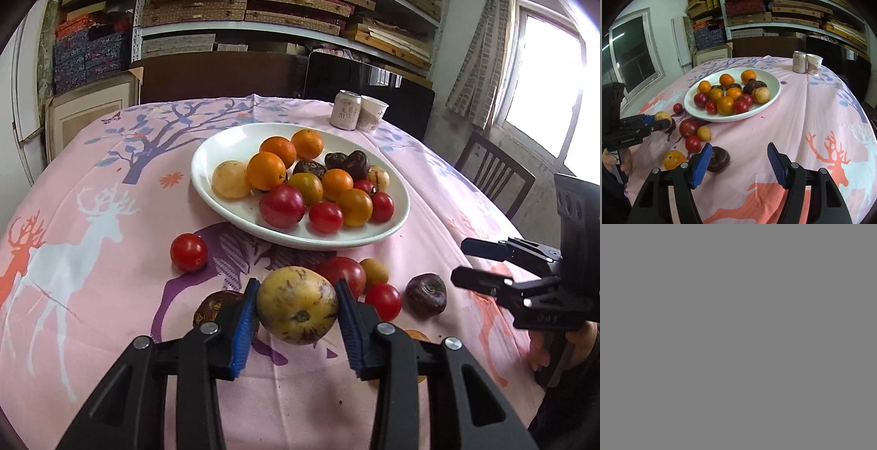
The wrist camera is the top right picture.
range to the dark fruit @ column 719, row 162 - 0.134 m
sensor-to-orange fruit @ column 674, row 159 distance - 0.129 m
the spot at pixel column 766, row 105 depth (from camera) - 0.186 m
